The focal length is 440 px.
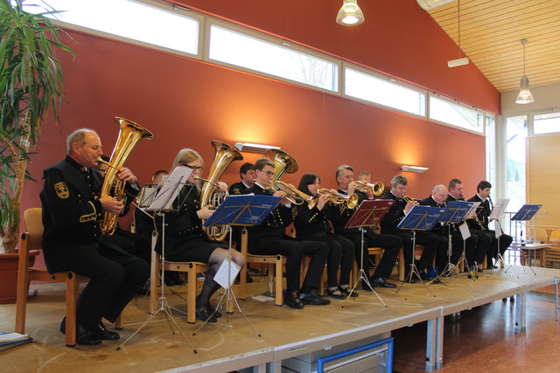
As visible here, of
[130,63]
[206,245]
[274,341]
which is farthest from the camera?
[130,63]

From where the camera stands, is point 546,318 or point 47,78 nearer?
point 47,78

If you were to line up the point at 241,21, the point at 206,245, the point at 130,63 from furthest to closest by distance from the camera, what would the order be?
the point at 241,21, the point at 130,63, the point at 206,245

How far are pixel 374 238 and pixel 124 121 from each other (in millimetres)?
3076

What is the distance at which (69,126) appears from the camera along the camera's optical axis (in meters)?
4.81

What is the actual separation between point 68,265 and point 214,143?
193 cm

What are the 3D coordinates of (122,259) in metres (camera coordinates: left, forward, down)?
(1.08, 2.99, 0.50)

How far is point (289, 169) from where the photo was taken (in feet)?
17.6

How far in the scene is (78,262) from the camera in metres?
2.72

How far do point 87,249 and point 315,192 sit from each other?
2.36 meters

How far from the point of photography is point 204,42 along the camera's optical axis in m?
5.89

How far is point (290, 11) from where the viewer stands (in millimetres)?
6883

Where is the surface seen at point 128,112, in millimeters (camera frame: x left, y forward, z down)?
(1823, 5246, -893)

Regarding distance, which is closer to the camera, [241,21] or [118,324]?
[118,324]

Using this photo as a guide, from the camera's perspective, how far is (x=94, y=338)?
2.76m

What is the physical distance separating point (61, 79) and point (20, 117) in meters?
0.54

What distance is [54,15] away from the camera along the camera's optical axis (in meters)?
4.64

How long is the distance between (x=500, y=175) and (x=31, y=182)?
37.9 ft

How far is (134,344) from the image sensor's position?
9.07 feet

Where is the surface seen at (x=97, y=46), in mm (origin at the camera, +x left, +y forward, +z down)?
(2095, 5016, -1607)

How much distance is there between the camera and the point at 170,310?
3.49 metres

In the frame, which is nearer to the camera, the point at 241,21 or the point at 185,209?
the point at 185,209

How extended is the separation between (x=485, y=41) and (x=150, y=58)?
26.4 feet
